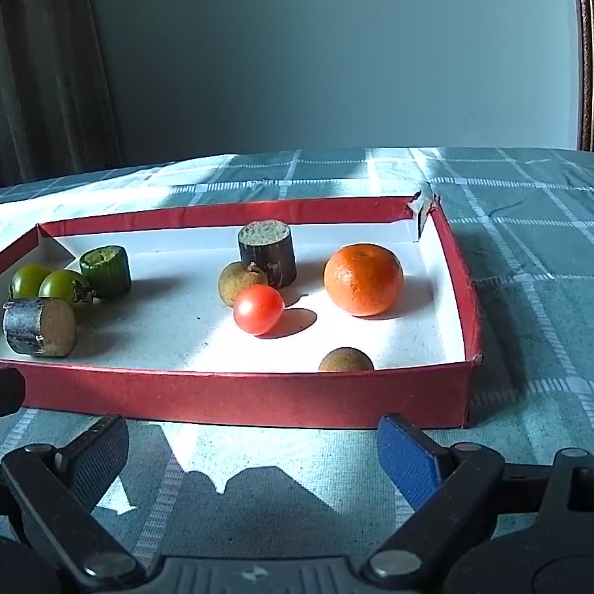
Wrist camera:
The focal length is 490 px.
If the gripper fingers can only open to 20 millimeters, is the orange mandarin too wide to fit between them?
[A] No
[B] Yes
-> [B]
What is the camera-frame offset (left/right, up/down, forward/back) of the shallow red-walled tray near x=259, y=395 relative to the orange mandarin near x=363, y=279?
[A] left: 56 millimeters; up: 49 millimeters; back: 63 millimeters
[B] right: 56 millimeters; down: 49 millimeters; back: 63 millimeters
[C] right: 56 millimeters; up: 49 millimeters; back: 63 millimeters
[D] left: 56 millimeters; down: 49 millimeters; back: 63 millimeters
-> [D]
